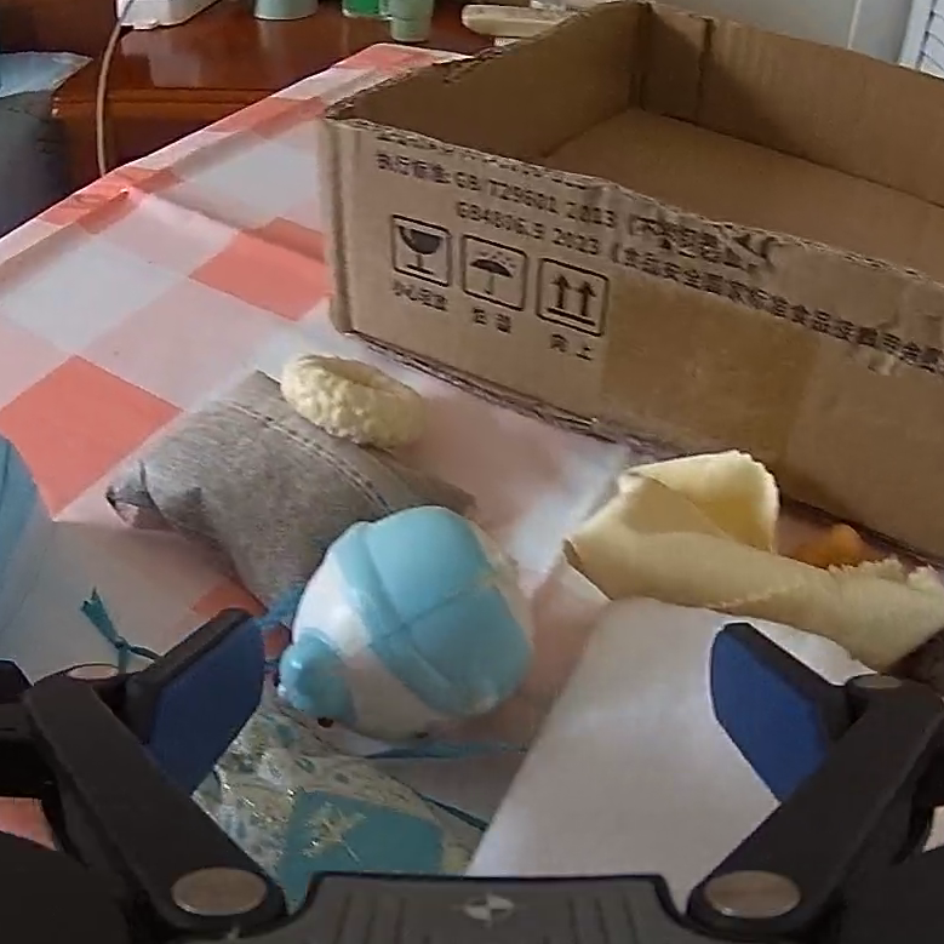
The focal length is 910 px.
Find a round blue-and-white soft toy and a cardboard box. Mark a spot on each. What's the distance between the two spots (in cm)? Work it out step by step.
Round blue-and-white soft toy: pixel (413, 631), depth ≈ 16.5 cm
Cardboard box: pixel (684, 233), depth ≈ 21.7 cm
Offset across the image ≈ 10.6 cm
Depth offset = 21.7 - 16.5 = 5.2 cm
Total distance = √(offset across the image² + depth offset²) = √(10.6² + 5.2²) = 11.8 cm
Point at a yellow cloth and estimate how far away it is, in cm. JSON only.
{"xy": [684, 533], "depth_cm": 20.1}
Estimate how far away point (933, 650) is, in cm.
19.6
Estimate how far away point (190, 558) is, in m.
0.227
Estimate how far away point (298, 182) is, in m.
0.391
